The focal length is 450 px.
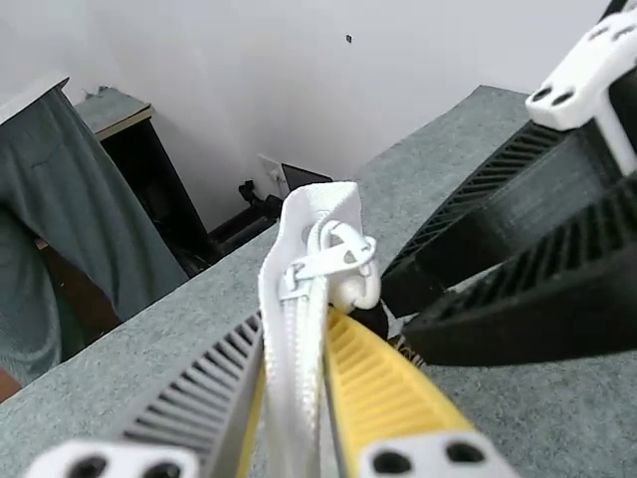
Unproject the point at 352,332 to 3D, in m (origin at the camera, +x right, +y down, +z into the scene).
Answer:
(0.012, 0.025, 0.116)

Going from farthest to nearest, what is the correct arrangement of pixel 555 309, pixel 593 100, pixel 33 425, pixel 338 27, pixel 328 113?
1. pixel 328 113
2. pixel 338 27
3. pixel 33 425
4. pixel 593 100
5. pixel 555 309

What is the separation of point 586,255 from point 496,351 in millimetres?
25

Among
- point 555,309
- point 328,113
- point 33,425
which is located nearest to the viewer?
point 555,309

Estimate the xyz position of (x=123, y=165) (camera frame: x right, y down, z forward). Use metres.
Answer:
(-0.630, -0.234, 1.549)

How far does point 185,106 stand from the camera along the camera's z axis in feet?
5.639

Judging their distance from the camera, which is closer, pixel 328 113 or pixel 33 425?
pixel 33 425

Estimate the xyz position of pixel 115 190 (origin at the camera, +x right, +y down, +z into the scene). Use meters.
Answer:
(-0.394, -0.090, 0.929)

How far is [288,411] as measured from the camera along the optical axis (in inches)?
4.15

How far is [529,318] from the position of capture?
0.082 metres

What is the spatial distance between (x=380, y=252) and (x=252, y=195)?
1.422 m

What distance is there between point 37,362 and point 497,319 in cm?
100.0

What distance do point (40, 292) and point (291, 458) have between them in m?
0.922

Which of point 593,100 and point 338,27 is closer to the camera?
point 593,100

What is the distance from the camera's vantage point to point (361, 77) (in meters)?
1.072

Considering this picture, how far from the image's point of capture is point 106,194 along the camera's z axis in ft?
2.940

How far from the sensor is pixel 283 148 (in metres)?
1.572

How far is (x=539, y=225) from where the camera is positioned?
116 millimetres

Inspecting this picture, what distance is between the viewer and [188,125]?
175.2 cm

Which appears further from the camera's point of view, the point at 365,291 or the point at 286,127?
the point at 286,127

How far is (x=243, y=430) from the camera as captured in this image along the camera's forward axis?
9.4 cm

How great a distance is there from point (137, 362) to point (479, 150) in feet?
1.754

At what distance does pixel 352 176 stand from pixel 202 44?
1125 millimetres
